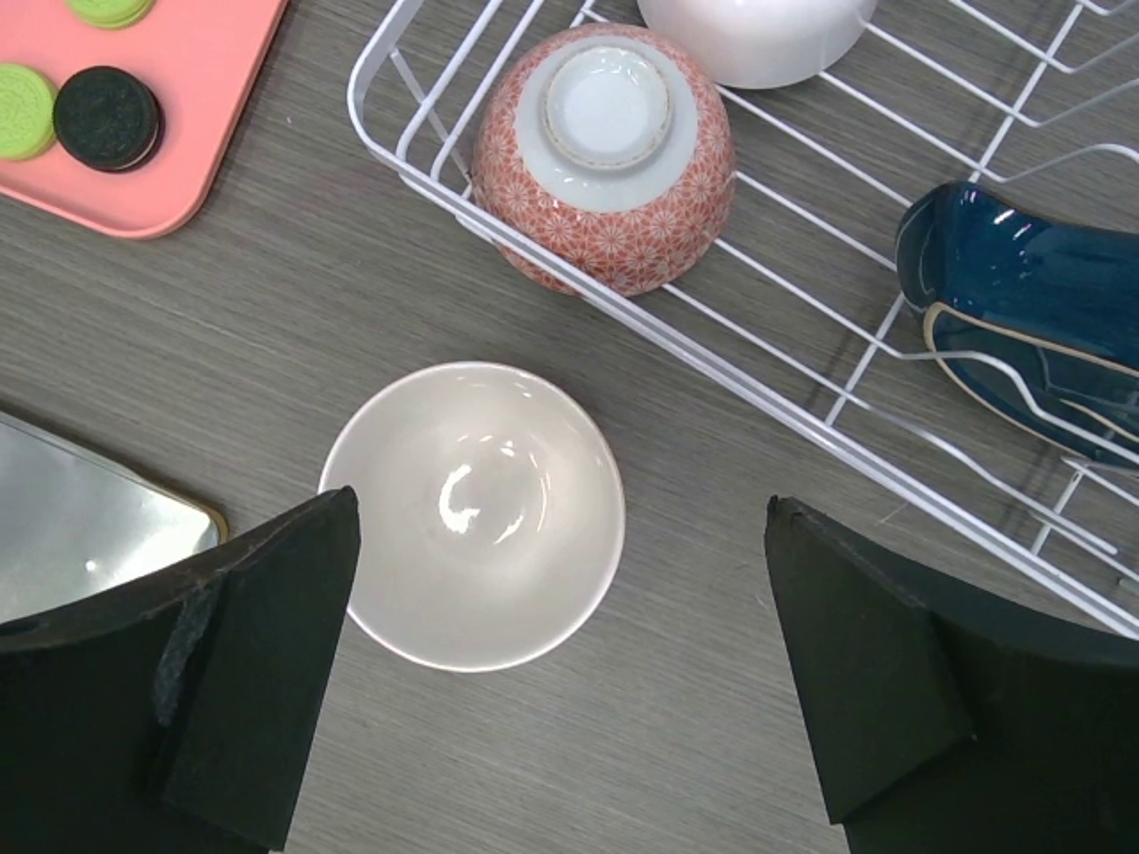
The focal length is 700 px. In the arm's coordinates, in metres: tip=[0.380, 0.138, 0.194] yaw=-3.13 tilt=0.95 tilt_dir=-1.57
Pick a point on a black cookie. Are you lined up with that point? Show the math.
Black cookie: at (109, 116)
Spot straight below the gripper: (559, 495)
Offset right in the picture ~ -0.207 m
Offset up in the picture ~ 0.169 m
Picture right, in the arm's axes = (cos(yaw), sin(yaw)) = (cos(-3.13), sin(-3.13)) = (-1.000, -0.012)
Picture up, in the arm's axes = (-sin(yaw), cos(yaw)) = (0.012, -1.000)
Move = offset right * picture right + offset up * picture up = -0.207 * (-1.000, -0.012) + 0.169 * (0.012, -1.000) = (0.209, -0.167) m
Target = tip + move = (0.380, 0.138) + (0.209, -0.167) = (0.589, -0.029) m
Length of the move = sqrt(0.209**2 + (-0.167)**2) = 0.268 m
Lined up (within 0.02 m)? 0.268 >= 0.02, so no
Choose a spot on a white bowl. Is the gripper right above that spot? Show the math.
White bowl: at (484, 479)
Spot straight below the gripper: (559, 495)
Offset right in the picture ~ -0.034 m
Offset up in the picture ~ 0.006 m
Picture right, in the arm's axes = (cos(yaw), sin(yaw)) = (cos(-3.13), sin(-3.13)) = (-1.000, -0.012)
Picture up, in the arm's axes = (-sin(yaw), cos(yaw)) = (0.012, -1.000)
Move = offset right * picture right + offset up * picture up = -0.034 * (-1.000, -0.012) + 0.006 * (0.012, -1.000) = (0.034, -0.006) m
Target = tip + move = (0.380, 0.138) + (0.034, -0.006) = (0.414, 0.132) m
Length of the move = sqrt(0.034**2 + (-0.006)**2) = 0.035 m
Lined up (within 0.02 m)? 0.035 >= 0.02, so no
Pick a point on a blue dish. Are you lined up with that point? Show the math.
Blue dish: at (1006, 283)
Spot straight below the gripper: (559, 495)
Offset right in the picture ~ 0.138 m
Offset up in the picture ~ 0.068 m
Picture right, in the arm's axes = (cos(yaw), sin(yaw)) = (cos(-3.13), sin(-3.13)) = (-1.000, -0.012)
Picture up, in the arm's axes = (-sin(yaw), cos(yaw)) = (0.012, -1.000)
Move = offset right * picture right + offset up * picture up = 0.138 * (-1.000, -0.012) + 0.068 * (0.012, -1.000) = (-0.137, -0.070) m
Target = tip + move = (0.380, 0.138) + (-0.137, -0.070) = (0.243, 0.068) m
Length of the move = sqrt((-0.137)**2 + (-0.070)**2) = 0.154 m
Lined up (within 0.02 m)? 0.154 >= 0.02, so no
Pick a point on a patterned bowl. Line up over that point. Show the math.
Patterned bowl: at (602, 150)
Spot straight below the gripper: (559, 495)
Offset right in the picture ~ 0.014 m
Offset up in the picture ~ 0.128 m
Picture right, in the arm's axes = (cos(yaw), sin(yaw)) = (cos(-3.13), sin(-3.13)) = (-1.000, -0.012)
Picture up, in the arm's axes = (-sin(yaw), cos(yaw)) = (0.012, -1.000)
Move = offset right * picture right + offset up * picture up = 0.014 * (-1.000, -0.012) + 0.128 * (0.012, -1.000) = (-0.012, -0.128) m
Target = tip + move = (0.380, 0.138) + (-0.012, -0.128) = (0.368, 0.010) m
Length of the move = sqrt((-0.012)**2 + (-0.128)**2) = 0.129 m
Lined up already (within 0.02 m)? 0.129 >= 0.02, so no
